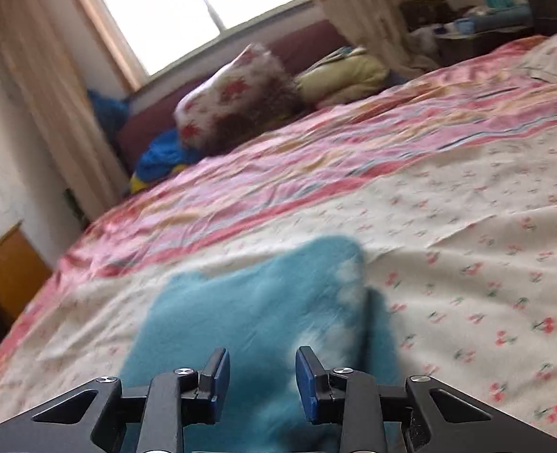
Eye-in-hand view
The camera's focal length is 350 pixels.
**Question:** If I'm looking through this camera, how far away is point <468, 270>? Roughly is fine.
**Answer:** 27 cm

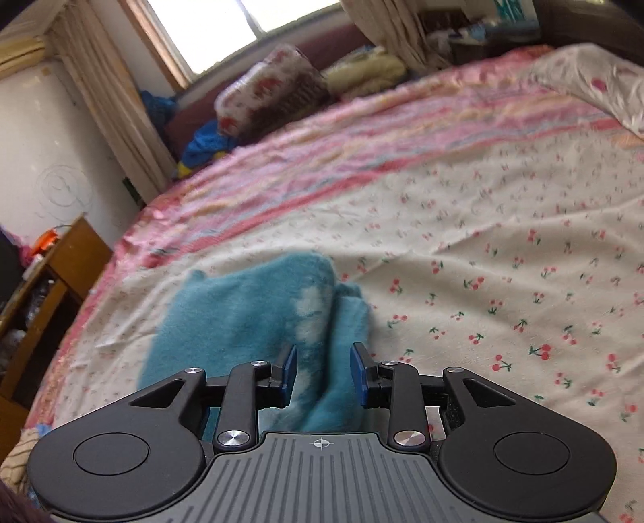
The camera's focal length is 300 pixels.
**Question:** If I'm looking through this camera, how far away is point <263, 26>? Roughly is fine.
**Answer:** 154 cm

